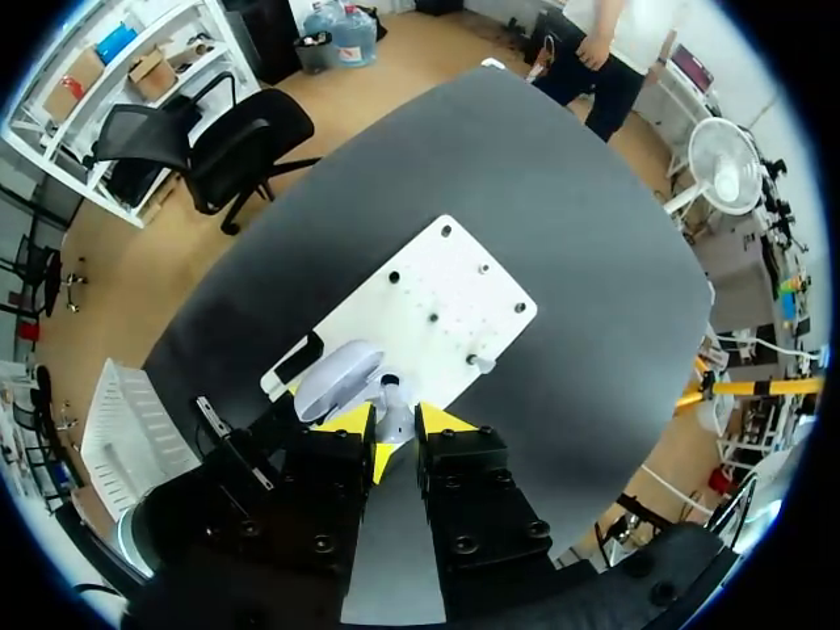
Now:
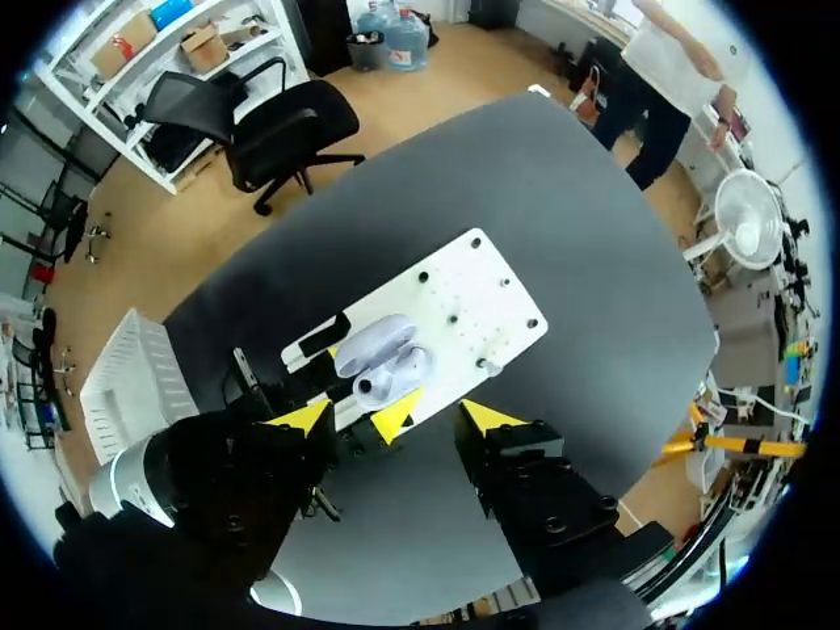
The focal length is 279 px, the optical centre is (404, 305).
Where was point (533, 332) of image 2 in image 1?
[522, 317]
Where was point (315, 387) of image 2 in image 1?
[284, 432]
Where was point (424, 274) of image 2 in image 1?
[395, 274]
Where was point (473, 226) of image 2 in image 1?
[440, 213]
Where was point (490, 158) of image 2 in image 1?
[449, 139]
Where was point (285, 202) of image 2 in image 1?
[251, 218]
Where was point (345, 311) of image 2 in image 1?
[316, 329]
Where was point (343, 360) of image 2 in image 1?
[305, 401]
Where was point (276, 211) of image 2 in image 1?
[243, 228]
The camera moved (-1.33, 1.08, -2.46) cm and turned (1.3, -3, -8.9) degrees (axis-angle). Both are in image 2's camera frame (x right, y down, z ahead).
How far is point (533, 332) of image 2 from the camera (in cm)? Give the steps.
Same point in image 1: (522, 317)
Lens distortion: too large to triangulate
Estimated depth ≈ 31.4 cm
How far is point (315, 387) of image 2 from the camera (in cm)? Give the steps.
Same point in image 1: (284, 432)
Lens distortion: too large to triangulate
Estimated depth ≈ 15.8 cm
